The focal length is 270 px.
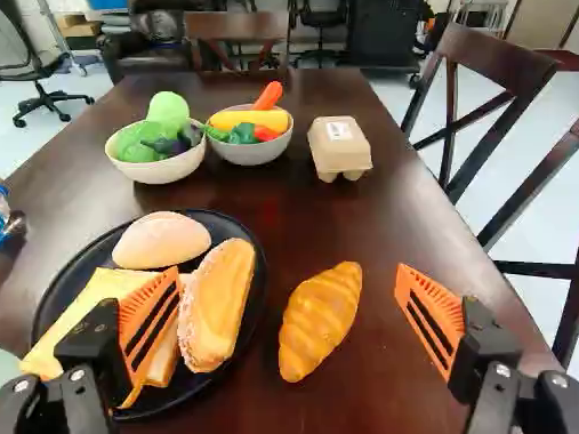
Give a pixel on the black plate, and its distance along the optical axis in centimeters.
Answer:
[228,230], 38.7 centimeters

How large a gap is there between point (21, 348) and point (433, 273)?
47.4cm

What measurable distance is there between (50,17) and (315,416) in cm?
429.1

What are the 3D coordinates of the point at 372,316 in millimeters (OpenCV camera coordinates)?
(92, 110, 306)

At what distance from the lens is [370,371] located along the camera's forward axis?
0.879ft

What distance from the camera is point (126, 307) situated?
13.4cm

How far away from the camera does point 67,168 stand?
1.704 ft

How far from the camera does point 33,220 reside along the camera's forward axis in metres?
0.419

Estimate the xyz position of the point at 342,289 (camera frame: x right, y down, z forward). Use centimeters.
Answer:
(5.4, 7.5, 28.6)

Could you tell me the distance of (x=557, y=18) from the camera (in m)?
3.246

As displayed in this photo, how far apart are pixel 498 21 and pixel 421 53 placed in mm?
1072

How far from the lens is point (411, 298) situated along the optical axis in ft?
0.532

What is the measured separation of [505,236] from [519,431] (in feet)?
4.306

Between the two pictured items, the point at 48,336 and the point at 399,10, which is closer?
the point at 48,336

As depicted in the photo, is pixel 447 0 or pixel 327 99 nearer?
pixel 327 99

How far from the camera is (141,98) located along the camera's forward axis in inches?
29.90

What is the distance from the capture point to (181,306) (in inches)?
10.13

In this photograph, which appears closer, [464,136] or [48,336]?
[48,336]
